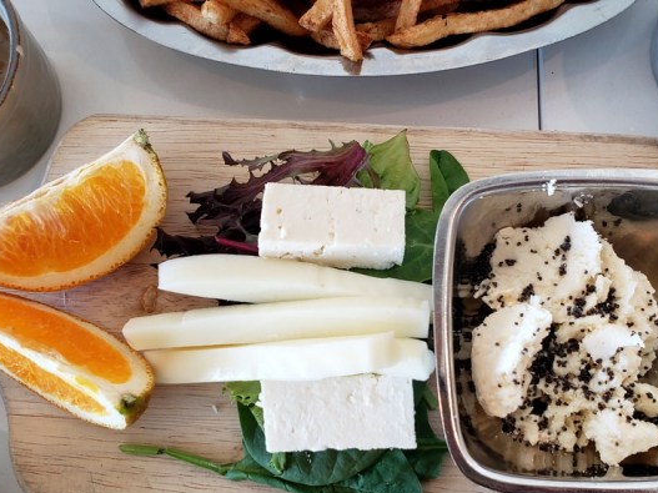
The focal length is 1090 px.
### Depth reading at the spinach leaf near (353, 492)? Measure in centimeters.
39.9 cm

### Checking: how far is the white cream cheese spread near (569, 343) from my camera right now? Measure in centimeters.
37.9 cm

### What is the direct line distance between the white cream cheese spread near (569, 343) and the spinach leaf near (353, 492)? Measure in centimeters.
9.6 cm

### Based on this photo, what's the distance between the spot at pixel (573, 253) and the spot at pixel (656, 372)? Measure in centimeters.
5.5 cm

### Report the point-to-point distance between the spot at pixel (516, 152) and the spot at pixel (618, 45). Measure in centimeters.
7.2 cm

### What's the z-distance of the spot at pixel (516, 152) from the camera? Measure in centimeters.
42.4 cm

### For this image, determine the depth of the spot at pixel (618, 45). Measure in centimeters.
45.1 cm

